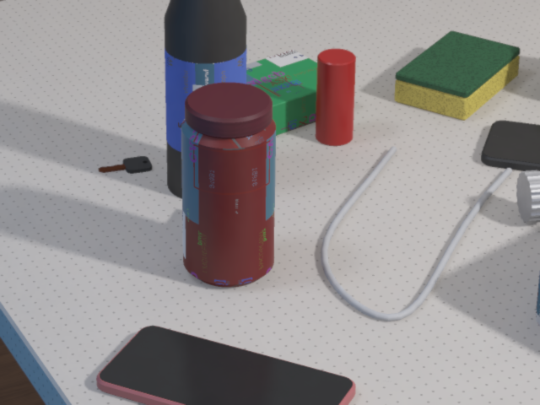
The scene depth at the cylinder @ (335, 97) is 146 centimeters.
Seen from the camera, the spot at (255, 396) lies at a depth of 117 centimeters.
Behind the jar @ (228, 184), at a greater camera distance, sits the sponge @ (456, 75), by 28 centimeters.
The camera is separated from the phone @ (213, 375) by 119 centimeters.
The distance between the lens and the spot at (131, 29) is 167 centimeters.
The estimated depth of the spot at (184, 373) from the camera is 119 centimeters.
